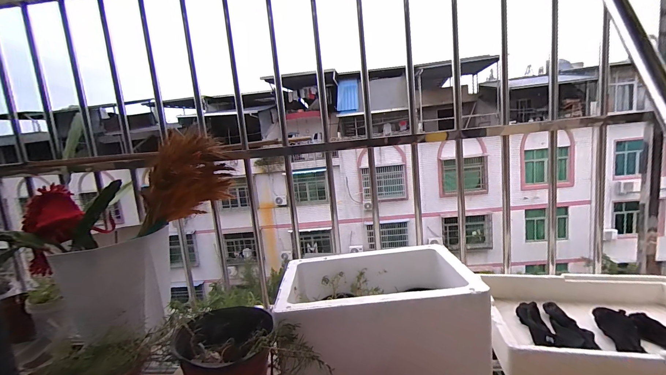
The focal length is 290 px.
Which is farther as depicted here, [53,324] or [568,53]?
[53,324]

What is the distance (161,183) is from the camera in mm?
623

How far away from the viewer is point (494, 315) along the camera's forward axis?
61.2 centimetres

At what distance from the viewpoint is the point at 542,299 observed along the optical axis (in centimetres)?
74.6

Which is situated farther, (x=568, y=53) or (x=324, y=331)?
(x=568, y=53)

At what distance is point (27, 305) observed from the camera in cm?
75.5

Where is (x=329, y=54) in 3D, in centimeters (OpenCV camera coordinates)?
(-0.9, -34.4, 75.9)

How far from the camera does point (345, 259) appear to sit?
2.339 feet

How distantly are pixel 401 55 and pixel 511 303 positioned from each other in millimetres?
692

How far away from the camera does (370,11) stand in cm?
73.2

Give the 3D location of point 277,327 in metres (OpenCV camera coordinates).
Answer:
(-0.093, 0.233, 0.486)

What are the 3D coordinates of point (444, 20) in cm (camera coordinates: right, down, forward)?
(28.0, -41.7, 73.2)

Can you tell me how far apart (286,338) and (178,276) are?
0.583 meters

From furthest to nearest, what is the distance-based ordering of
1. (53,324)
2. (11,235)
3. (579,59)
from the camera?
(53,324) → (579,59) → (11,235)

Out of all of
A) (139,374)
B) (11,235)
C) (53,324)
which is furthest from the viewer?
(53,324)

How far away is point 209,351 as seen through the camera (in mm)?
486

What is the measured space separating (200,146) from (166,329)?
410 millimetres

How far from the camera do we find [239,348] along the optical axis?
0.531 metres

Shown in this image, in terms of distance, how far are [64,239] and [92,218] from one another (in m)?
0.071

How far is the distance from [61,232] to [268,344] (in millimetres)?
564

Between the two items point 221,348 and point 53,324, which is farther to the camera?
point 53,324

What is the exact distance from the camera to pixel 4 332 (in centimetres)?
76.7

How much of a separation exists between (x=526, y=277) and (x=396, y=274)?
373mm
